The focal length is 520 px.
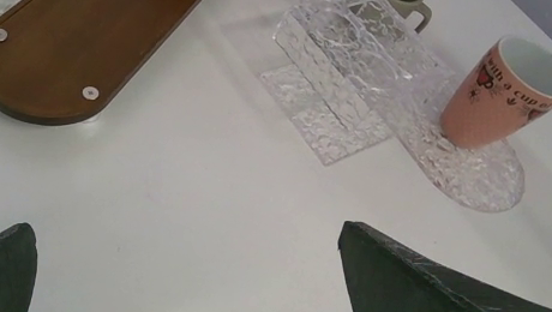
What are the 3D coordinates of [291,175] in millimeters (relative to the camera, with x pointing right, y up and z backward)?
(10, -16, -403)

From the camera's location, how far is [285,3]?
528 millimetres

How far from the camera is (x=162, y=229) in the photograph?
0.333m

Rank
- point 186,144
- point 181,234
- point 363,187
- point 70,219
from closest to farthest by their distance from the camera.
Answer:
point 70,219 → point 181,234 → point 186,144 → point 363,187

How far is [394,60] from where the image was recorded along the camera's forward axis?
401mm

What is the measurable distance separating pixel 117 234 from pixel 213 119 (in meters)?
0.127

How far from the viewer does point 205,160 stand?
37.9cm

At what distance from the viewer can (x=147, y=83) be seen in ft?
1.309

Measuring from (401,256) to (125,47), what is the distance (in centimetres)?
31.2

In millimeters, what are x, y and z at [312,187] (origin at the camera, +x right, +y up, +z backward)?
(26, -25, -405)

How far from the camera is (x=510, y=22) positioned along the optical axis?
68.0 centimetres

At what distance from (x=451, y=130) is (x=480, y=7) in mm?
255

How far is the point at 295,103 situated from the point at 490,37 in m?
0.307

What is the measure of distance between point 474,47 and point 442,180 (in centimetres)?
21.9

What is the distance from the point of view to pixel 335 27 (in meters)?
0.397

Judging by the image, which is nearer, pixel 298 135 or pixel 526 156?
pixel 298 135

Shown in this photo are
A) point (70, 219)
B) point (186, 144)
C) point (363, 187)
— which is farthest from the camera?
point (363, 187)

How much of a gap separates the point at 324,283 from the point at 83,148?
0.191 meters

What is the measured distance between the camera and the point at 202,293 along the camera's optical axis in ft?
1.048

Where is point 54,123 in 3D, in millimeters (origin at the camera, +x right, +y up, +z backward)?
(-145, 22, -320)

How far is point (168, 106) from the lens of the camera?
0.394 m
